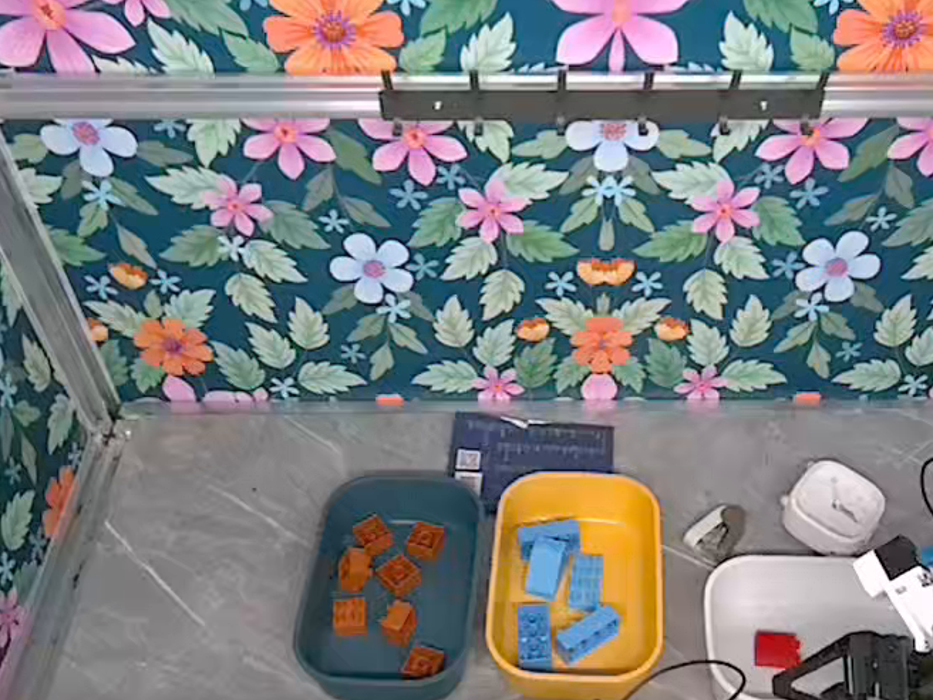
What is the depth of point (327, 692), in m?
0.975
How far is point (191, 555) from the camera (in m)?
1.095
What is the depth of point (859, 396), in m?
1.258
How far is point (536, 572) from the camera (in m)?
1.052
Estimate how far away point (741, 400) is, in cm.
124.8
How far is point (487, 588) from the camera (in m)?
0.990
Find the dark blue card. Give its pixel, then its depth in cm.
(489, 450), 116.3 cm
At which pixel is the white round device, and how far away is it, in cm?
(832, 508), 108.6 cm
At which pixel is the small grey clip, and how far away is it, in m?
(716, 535), 1.085 m
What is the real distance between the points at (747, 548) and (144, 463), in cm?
67.7
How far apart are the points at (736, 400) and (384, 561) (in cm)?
47.3
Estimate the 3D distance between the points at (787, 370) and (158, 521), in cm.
72.9
